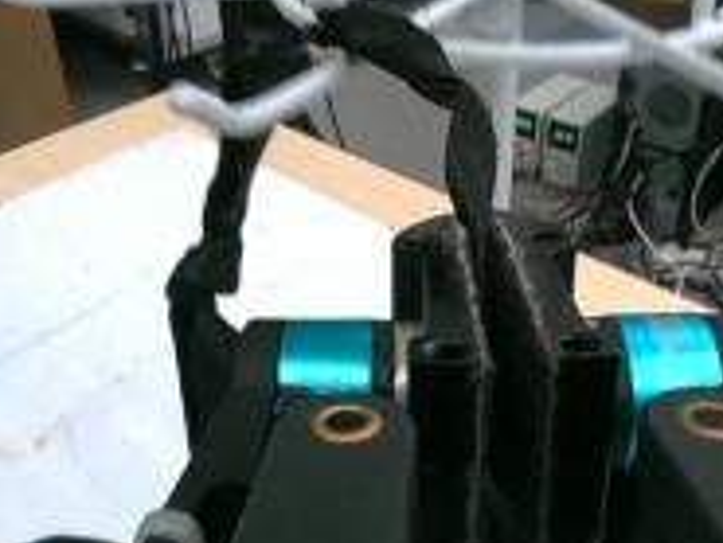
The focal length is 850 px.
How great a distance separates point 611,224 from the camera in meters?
1.680

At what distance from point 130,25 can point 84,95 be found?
8.86 inches

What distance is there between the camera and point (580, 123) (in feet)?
5.425

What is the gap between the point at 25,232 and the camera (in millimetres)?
478

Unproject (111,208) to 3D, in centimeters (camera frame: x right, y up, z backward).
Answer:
(-14.4, 3.6, -49.4)

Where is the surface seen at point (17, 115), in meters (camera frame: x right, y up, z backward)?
(-0.743, 0.339, -1.852)

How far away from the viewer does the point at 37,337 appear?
401 mm

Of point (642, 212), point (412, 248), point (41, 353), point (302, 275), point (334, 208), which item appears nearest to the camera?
point (412, 248)

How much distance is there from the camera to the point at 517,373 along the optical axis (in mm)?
85

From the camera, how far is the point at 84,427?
0.352 metres

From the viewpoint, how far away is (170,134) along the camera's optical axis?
1.873 feet

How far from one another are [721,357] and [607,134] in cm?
172.5

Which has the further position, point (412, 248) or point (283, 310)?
point (283, 310)

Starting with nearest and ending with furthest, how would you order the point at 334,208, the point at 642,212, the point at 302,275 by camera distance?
the point at 302,275 < the point at 334,208 < the point at 642,212

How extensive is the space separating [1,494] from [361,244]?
0.212 m

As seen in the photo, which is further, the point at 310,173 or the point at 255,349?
the point at 310,173

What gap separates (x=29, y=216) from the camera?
0.491m

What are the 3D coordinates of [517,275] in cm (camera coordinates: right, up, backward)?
(1.7, 0.0, -9.2)

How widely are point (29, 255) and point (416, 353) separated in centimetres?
41.8

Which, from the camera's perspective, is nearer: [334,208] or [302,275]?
[302,275]

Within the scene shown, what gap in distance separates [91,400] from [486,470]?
1.014ft

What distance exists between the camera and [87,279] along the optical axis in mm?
438
